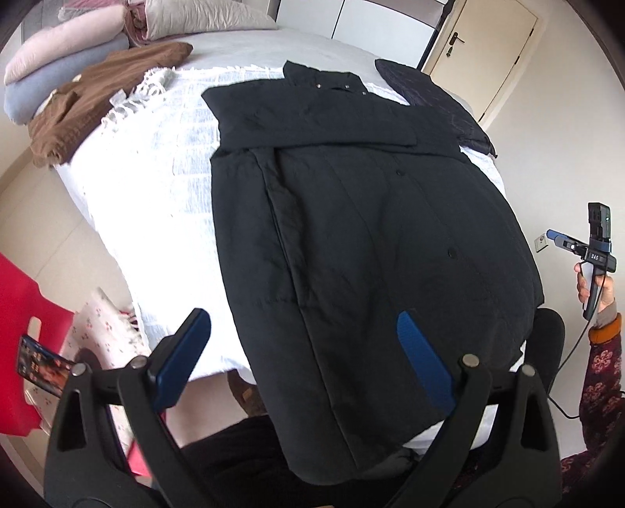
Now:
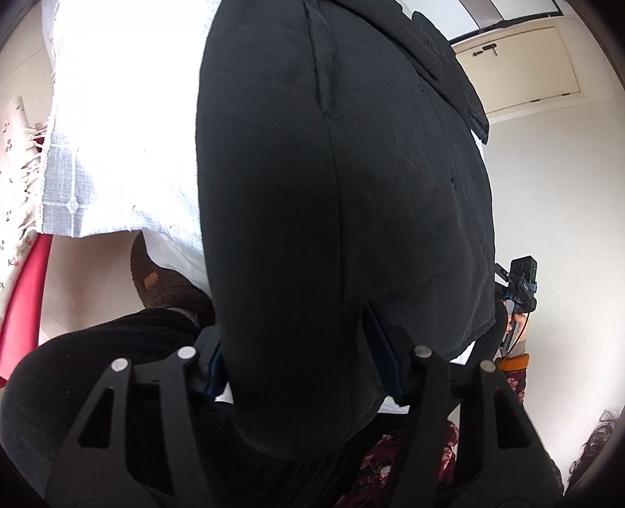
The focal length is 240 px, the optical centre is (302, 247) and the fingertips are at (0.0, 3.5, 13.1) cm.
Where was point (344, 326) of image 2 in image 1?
[332, 416]
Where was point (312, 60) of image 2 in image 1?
[285, 260]
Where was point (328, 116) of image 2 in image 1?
[304, 308]
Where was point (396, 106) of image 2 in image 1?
[368, 238]
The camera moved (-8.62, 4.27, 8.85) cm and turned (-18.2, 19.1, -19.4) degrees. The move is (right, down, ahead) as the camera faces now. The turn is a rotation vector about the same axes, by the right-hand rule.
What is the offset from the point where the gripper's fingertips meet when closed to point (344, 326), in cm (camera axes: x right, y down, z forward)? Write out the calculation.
Same point in image 1: (332, 416)
Lens distortion: noticeable, but triangulation still works here
With the camera's turn undone = (332, 416) rotated by (18.2, -19.1, 19.4) degrees = (213, 313)
Disparity in x = 213 − 344 = -131 px
Pixels from centre = 213 − 302 = -89 px
Depth = (focal length × move right − pixels from centre × move ahead) ÷ disparity = (240 × (-8.62) − (-89) × 8.85) ÷ (-131) = (-2068.8 − (-787.65)) ÷ (-131) = -1281.15 ÷ (-131) = 9.8 cm
Right of the camera ≈ 1.8 cm
Down from the camera ≈ 3.4 cm
Offset = (right, down, depth) − fingertips = (1.8, 3.4, 9.8) − (0.0, 3.5, 13.1) = (1.8, -0.1, -3.3) cm
Is that point where the fingertips would close? maybe
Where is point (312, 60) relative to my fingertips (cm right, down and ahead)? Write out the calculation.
Same point in image 1: (285, 260)
Lens distortion: noticeable, but triangulation still works here
With the camera's turn undone = (285, 260) rotated by (18.2, -19.1, 19.4) degrees = (208, 158)
Disparity in x = 208 − 312 = -104 px
Pixels from centre = 208 − 302 = -94 px
Depth = (focal length × move right − pixels from centre × move ahead) ÷ disparity = (240 × (-8.62) − (-94) × 8.85) ÷ (-104) = (-2068.8 − (-831.9)) ÷ (-104) = -1236.9 ÷ (-104) = 11.9 cm
Right of the camera ≈ 0.6 cm
Down from the camera ≈ -11.9 cm
Offset = (right, down, depth) − fingertips = (0.6, -11.9, 11.9) − (0.0, 3.5, 13.1) = (0.6, -15.4, -1.2) cm
Is that point where the fingertips would close? no
